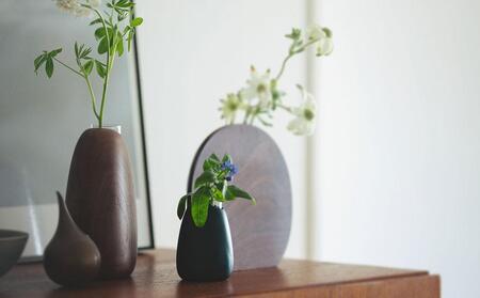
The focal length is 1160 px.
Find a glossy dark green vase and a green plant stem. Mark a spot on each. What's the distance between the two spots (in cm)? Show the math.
Glossy dark green vase: pixel (205, 248), depth ≈ 154.1 cm
Green plant stem: pixel (108, 71), depth ≈ 162.1 cm
Difference in the image plane ≈ 27.7 cm
Depth difference = 162.1 - 154.1 = 8.0 cm
Straight-line distance = √(difference in the image plane² + depth difference²) = √(27.7² + 8.0²) = 28.8 cm
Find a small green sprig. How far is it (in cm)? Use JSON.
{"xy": [211, 189], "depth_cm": 156.3}
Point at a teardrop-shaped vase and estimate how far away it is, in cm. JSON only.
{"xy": [70, 252], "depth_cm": 148.6}
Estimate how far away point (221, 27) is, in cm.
200.6
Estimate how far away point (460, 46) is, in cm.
224.9
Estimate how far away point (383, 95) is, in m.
2.198
